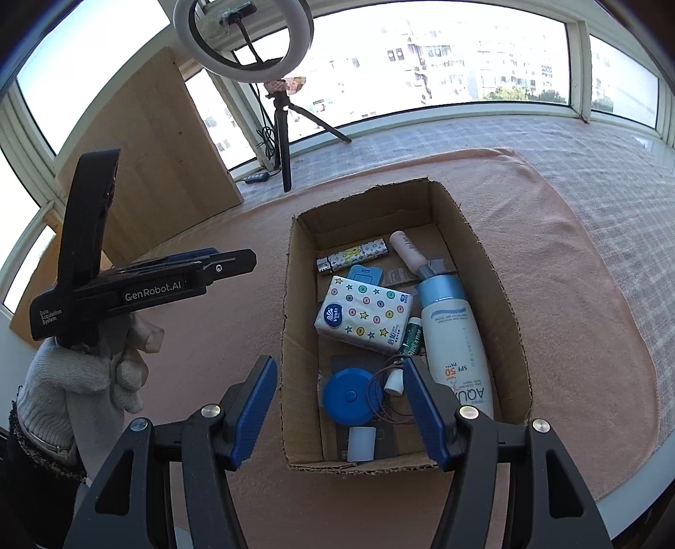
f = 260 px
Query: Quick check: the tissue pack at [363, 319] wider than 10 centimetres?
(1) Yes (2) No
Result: 2
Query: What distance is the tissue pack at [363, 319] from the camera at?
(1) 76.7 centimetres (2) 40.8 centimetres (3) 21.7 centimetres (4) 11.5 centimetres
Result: 3
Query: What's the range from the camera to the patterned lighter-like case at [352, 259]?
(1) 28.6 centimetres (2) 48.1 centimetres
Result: 1
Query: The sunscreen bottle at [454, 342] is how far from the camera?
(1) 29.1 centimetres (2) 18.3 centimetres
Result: 2
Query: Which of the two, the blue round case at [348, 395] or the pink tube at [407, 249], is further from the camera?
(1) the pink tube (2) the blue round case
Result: 1
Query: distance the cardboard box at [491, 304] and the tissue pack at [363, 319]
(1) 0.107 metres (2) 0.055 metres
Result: 1
